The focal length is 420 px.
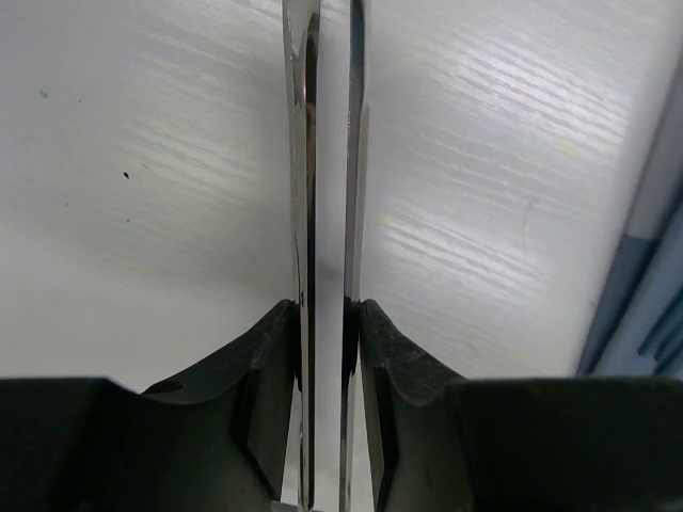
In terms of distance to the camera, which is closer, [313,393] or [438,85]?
[438,85]

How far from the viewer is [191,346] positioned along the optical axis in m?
0.174

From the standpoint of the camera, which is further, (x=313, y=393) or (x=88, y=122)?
(x=313, y=393)

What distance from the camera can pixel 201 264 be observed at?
15.8 centimetres

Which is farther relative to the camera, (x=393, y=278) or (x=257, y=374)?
(x=393, y=278)

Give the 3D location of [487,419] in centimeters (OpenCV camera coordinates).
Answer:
(1.1, 1.2, 3.2)

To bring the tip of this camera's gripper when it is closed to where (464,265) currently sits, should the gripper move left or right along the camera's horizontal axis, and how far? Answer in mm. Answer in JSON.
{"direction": "right", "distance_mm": 53}

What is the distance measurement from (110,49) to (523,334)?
0.185 meters

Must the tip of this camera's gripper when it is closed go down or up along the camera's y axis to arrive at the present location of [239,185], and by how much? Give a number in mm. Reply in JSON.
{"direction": "up", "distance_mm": 43}

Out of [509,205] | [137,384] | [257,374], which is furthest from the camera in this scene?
[137,384]

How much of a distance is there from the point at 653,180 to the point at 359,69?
11.2 cm

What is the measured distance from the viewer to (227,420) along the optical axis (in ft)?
0.205

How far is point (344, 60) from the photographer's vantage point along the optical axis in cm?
13.0

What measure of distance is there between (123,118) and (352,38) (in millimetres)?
78

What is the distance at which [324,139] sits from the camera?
0.461 feet

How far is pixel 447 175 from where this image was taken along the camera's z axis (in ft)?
0.485

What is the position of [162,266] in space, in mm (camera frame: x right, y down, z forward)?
(-69, 2, 158)

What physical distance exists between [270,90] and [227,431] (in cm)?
10.7

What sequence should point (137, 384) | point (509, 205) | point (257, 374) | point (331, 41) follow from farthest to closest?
1. point (137, 384)
2. point (509, 205)
3. point (331, 41)
4. point (257, 374)

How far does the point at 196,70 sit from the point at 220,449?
0.377 ft

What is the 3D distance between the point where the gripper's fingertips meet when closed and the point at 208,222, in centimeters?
5.3

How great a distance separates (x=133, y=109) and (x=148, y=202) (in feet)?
0.102

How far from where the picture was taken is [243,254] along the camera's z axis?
0.157m

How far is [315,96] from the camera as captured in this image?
0.439 ft

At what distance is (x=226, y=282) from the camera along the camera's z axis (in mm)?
162

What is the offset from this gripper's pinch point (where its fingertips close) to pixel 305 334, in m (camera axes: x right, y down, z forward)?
(-0.010, 0.013, 0.022)

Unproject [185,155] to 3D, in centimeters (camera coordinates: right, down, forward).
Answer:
(-5.4, -3.6, 14.1)
